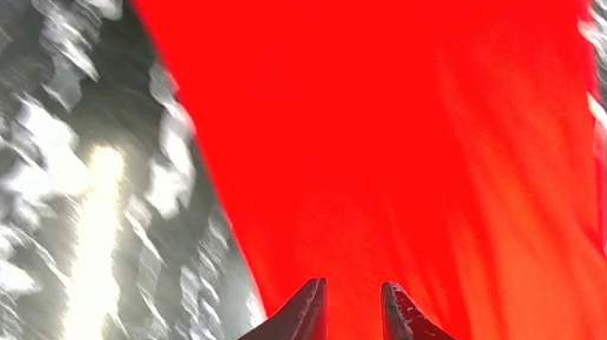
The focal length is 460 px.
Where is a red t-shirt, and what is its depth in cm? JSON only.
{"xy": [393, 126], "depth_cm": 24.9}
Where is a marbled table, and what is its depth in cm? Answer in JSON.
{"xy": [88, 219], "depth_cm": 22.0}
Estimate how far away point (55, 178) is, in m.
0.21
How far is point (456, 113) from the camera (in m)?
0.26
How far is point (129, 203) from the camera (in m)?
0.22
